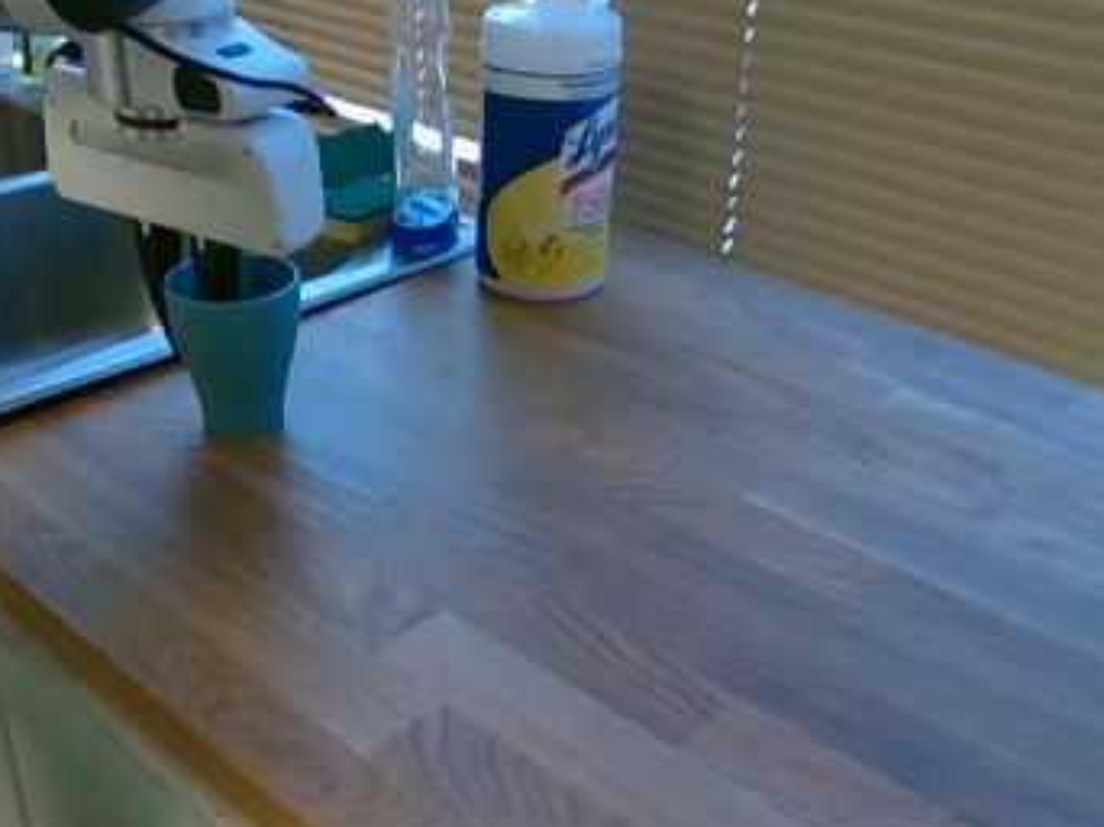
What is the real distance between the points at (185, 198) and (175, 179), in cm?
1.2
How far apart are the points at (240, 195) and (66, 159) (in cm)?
14.8
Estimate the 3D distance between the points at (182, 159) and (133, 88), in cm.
5.2
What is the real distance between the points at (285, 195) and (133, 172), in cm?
11.8
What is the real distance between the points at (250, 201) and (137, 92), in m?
0.08
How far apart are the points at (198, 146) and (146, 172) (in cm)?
4.9
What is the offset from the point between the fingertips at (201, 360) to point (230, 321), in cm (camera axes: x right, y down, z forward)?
2.4, -2.1, -2.9
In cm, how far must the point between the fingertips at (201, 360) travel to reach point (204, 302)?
5.5
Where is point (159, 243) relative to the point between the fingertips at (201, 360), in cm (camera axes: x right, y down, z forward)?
-1.7, -6.7, -4.3
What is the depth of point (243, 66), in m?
0.68
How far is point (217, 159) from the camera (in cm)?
70.8
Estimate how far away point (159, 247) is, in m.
0.78
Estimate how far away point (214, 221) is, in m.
0.73
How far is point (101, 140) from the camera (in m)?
0.76
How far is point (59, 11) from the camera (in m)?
0.58
